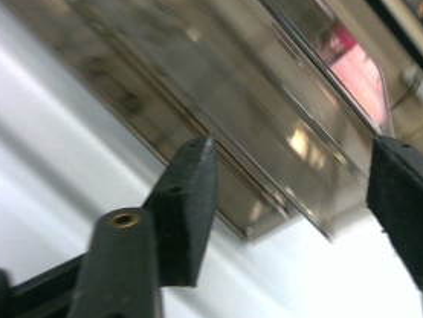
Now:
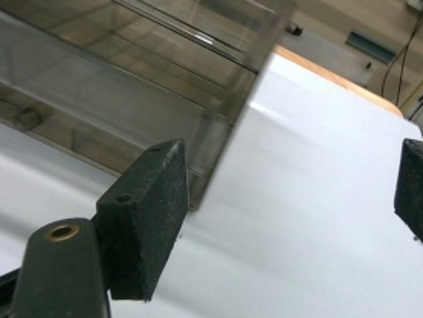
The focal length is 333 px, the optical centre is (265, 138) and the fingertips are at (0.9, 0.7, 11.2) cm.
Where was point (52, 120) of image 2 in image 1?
[148, 114]
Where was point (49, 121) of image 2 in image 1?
[145, 115]
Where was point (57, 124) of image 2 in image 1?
[151, 120]
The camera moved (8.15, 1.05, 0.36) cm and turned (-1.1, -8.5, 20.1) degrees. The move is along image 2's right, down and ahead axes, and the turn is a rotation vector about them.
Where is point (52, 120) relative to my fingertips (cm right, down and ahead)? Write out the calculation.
Same point in image 1: (148, 114)
Lens distortion: small
With the camera's turn undone = (148, 114) rotated by (1.1, 8.5, -20.1) degrees = (198, 140)
Shift in x = 198 - 52 = 146 px
Pixels from centre = 198 - 265 = -67 px
Depth = (focal length * move right - pixels from centre * move ahead) / shift = (333 * 8.15 - (-67) * 0.36) / 146 = (2713.95 - (-24.12)) / 146 = 2738.07 / 146 = 18.8 cm
Right of the camera = (x - centre x) * depth / focal length = (52 - 265) * 18.8 / 333 = -12.0 cm
Down from the camera = (y - centre y) * depth / focal length = (120 - 138) * 18.8 / 333 = -1.0 cm
From the fingertips = (right, down, depth) - fingertips = (-12.0, -1.0, 18.8) - (0.9, 0.7, 11.2) = (-12.9, -1.7, 7.6) cm
Would the fingertips close on that exact spot? no
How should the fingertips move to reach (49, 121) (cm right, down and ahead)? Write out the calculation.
Same point in image 1: (145, 115)
Lens distortion: small
With the camera's turn undone = (145, 115) rotated by (1.1, 8.5, -20.1) degrees = (196, 142)
Shift in x = 196 - 49 = 147 px
Pixels from centre = 196 - 265 = -69 px
Depth = (focal length * move right - pixels from centre * move ahead) / shift = (333 * 8.15 - (-69) * 0.36) / 147 = (2713.95 - (-24.84)) / 147 = 2738.79 / 147 = 18.6 cm
Right of the camera = (x - centre x) * depth / focal length = (49 - 265) * 18.6 / 333 = -12.1 cm
Down from the camera = (y - centre y) * depth / focal length = (121 - 138) * 18.6 / 333 = -0.9 cm
From the fingertips = (right, down, depth) - fingertips = (-12.1, -0.9, 18.6) - (0.9, 0.7, 11.2) = (-13.0, -1.6, 7.4) cm
Would the fingertips close on that exact spot? no
